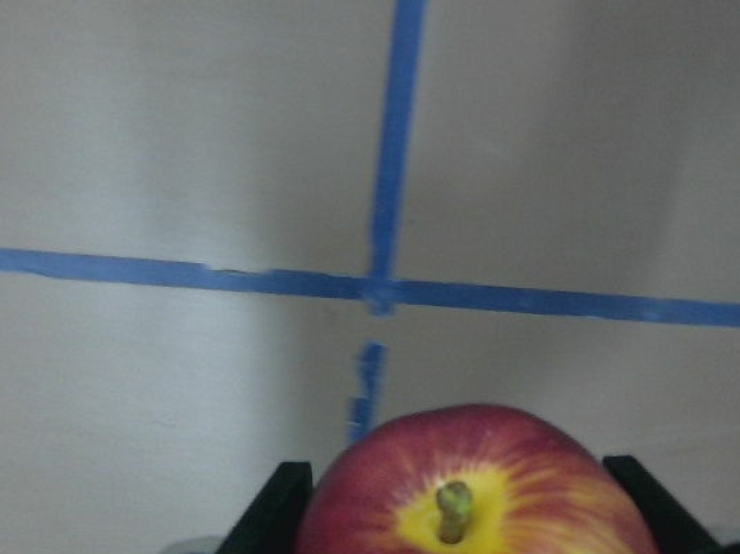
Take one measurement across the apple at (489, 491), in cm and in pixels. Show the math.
Real span ≈ 5.8 cm
Endpoints: (315, 491), (622, 491)
Span in pixels = 622 - 315 = 307 px
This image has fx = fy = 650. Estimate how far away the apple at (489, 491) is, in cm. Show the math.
Depth = focal length * real span / span in pixels = 650 * 5.8 / 307 = 12.3 cm
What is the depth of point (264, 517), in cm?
11.7
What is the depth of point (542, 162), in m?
0.226
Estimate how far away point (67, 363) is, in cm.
24.6
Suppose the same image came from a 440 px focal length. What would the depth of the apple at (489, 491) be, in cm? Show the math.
Depth = focal length * real span / span in pixels = 440 * 5.8 / 307 = 8.3 cm
